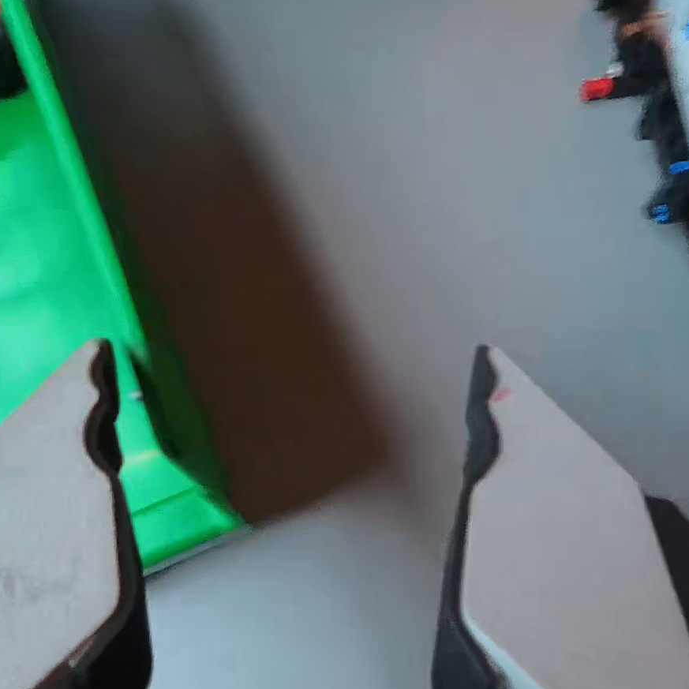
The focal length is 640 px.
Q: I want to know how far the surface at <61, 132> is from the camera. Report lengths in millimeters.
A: The surface at <61, 132> sits about 155 mm away.
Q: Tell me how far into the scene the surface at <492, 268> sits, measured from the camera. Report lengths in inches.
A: I'd say 9.6 in.
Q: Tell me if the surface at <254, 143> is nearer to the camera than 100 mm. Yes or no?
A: No
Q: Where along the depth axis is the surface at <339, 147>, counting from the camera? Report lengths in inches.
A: Maybe 10.4 in.
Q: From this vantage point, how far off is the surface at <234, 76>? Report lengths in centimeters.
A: Roughly 27.8 cm.
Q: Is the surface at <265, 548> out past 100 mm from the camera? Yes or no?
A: Yes
